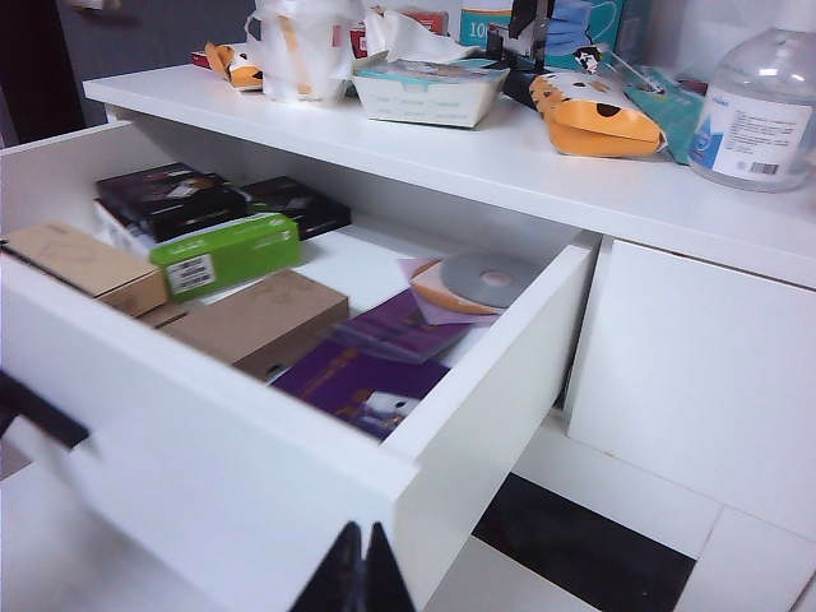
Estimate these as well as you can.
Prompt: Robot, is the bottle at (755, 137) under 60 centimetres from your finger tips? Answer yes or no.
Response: yes

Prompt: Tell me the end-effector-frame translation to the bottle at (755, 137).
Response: In the end effector's own frame, reaching the bottle at (755, 137) takes a move of 23.8 centimetres to the right, 3.1 centimetres down and 34.9 centimetres forward.

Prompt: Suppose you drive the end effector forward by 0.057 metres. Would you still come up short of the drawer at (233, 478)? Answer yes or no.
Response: yes

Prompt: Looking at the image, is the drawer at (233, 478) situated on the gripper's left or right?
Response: I'm going with left.

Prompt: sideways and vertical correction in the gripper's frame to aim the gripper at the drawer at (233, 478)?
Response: Shift 8.3 centimetres to the left and 14.0 centimetres down.

